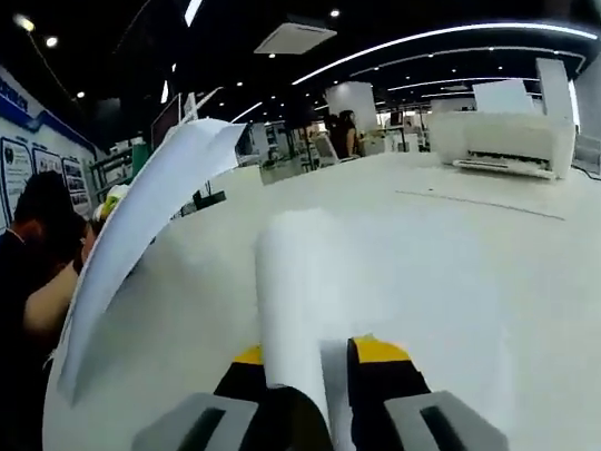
For this image, determine the depth of the spot at pixel <255, 283>. Use a full sentence.
Relative to the camera, the spot at pixel <255, 283> sits at a depth of 20.5 cm.
Which is farther from the spot the photo was taken from, the spot at pixel <383, 204> or the spot at pixel <421, 225>? Use a full sentence.
Ranking the spot at pixel <383, 204> and the spot at pixel <421, 225> by depth, the farther comes out as the spot at pixel <383, 204>.
Work out how far the spot at pixel <402, 246> is from the camera's viewpoint. Use a full sentence.
The distance between the camera and the spot at pixel <402, 246> comes out to 20.5 cm.
Which of these two is further from the camera: the spot at pixel <234, 212>, the spot at pixel <485, 244>? Use a full sentence.
Between the spot at pixel <485, 244> and the spot at pixel <234, 212>, the one that lies farther from the camera is the spot at pixel <234, 212>.
How far is the spot at pixel <234, 212> from the spot at pixel <383, 204>? Use a full sentence.
Between the spot at pixel <234, 212> and the spot at pixel <383, 204>, the distance is 30.8 cm.
Camera distance of the spot at pixel <184, 336>? Use a full sentence.
The camera depth at the spot at pixel <184, 336> is 14.8 cm.
